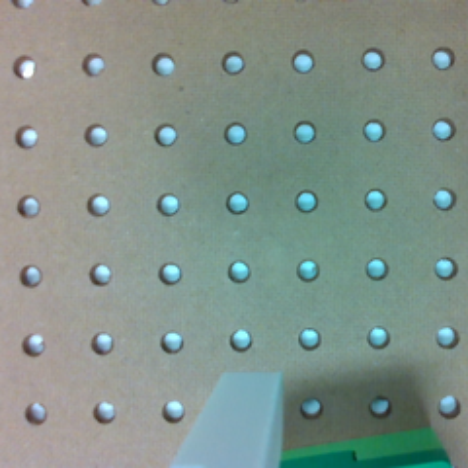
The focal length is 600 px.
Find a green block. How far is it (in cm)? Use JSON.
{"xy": [371, 449], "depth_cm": 20.1}
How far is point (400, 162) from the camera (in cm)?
21.0
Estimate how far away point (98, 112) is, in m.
0.210
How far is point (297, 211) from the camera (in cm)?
21.0
